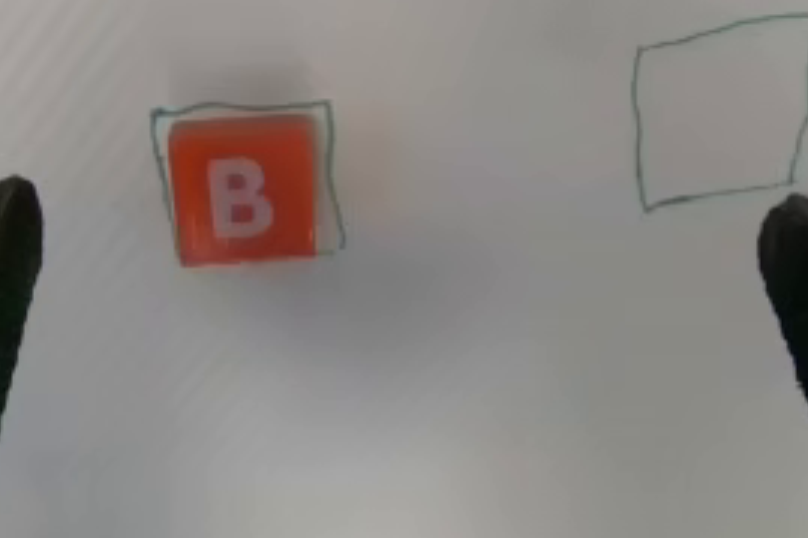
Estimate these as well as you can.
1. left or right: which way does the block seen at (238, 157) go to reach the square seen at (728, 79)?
Right
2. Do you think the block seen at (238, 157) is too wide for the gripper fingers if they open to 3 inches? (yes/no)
No
